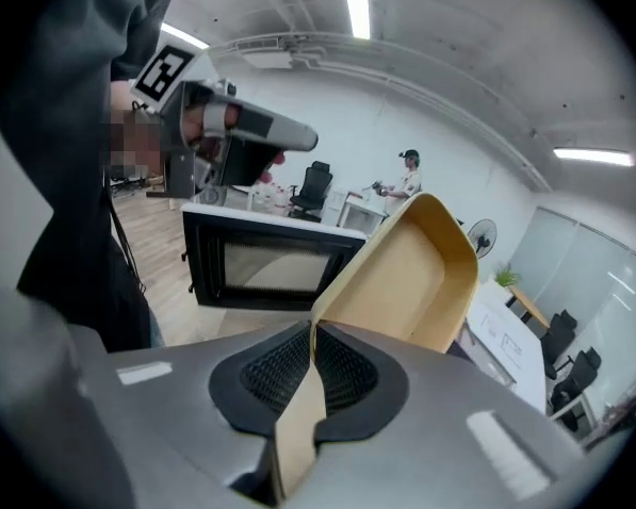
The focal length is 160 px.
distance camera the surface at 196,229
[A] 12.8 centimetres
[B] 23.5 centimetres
[B] 23.5 centimetres
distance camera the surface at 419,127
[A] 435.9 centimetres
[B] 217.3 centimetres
[B] 217.3 centimetres
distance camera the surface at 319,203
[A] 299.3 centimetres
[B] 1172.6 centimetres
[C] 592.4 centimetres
[A] 299.3 centimetres
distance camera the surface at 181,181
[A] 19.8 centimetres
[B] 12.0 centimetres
[B] 12.0 centimetres
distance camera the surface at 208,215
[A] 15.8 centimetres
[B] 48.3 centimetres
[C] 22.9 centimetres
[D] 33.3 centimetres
[C] 22.9 centimetres
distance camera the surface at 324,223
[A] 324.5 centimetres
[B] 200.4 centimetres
[A] 324.5 centimetres
